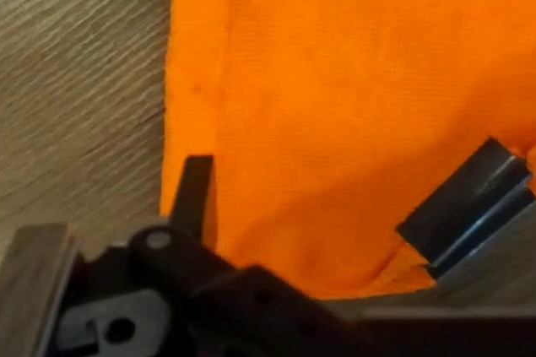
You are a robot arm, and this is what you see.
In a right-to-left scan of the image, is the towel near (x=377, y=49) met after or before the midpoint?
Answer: Before.
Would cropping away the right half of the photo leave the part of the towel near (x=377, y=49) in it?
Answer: No.
